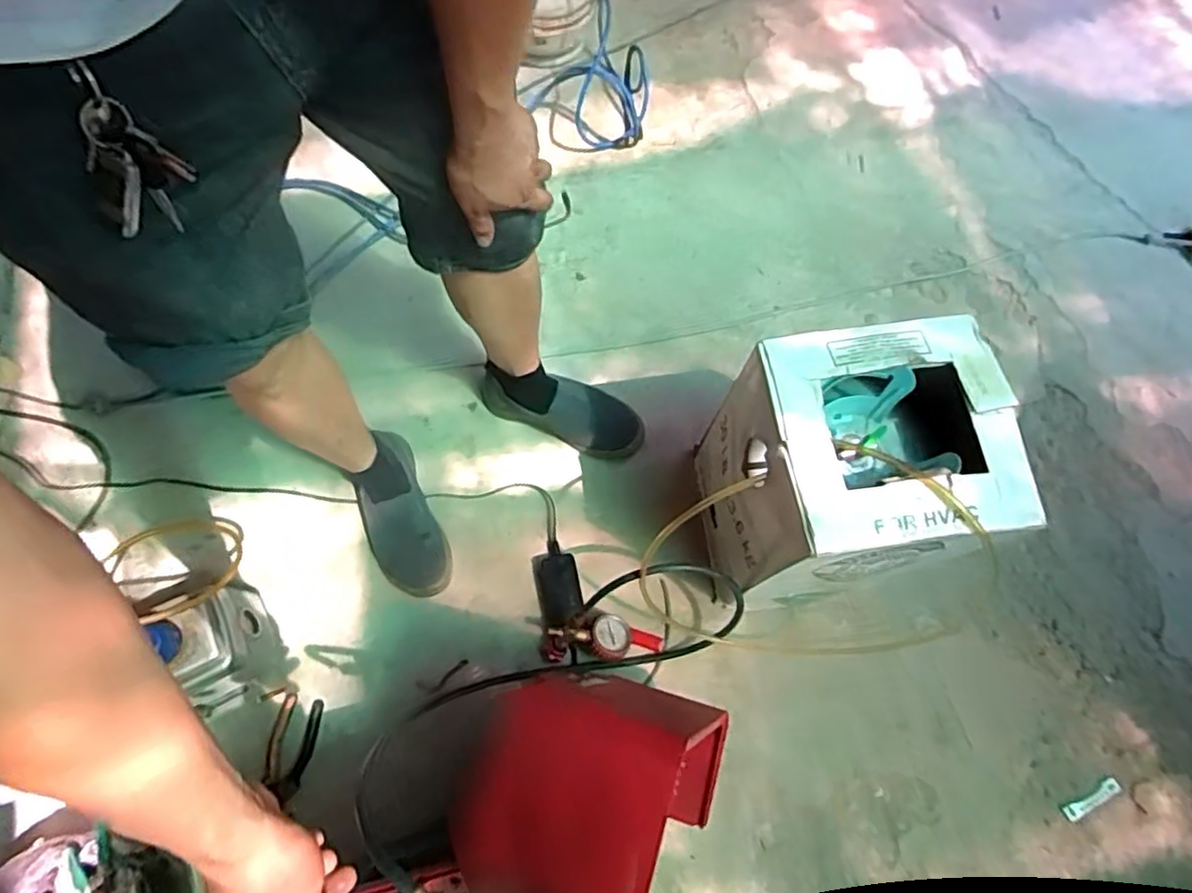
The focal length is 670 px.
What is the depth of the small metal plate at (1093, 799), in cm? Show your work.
Edges: (1064, 817), (1119, 782)
Physical size ≈ 8.9 cm
Size in the image = √((1119 - 1064)² + (817 - 782)²) = 65 px
Depth = focal length · physical size / size in the image = 670 · 8.9 / 65 = 91.7 cm
